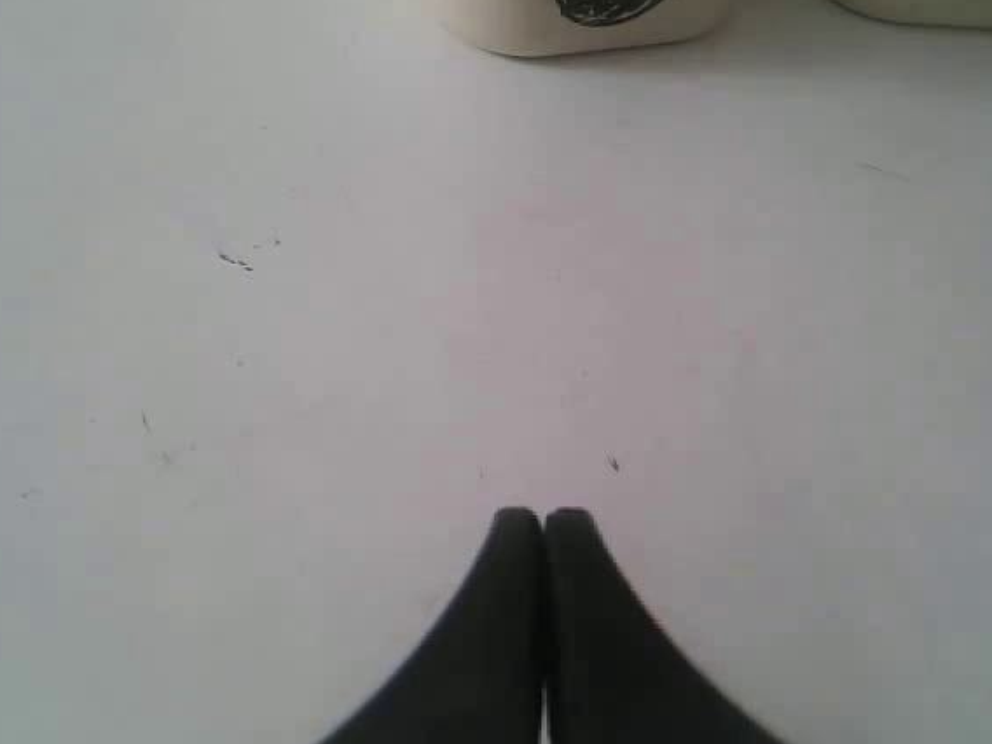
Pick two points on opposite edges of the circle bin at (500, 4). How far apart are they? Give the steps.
Physical size ≈ 13.7 cm
Edge pixels: (446, 10), (725, 10)
Apparent size = 725 - 446 = 279 px
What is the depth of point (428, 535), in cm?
23.1
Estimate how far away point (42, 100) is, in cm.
34.7
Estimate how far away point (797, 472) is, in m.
0.260
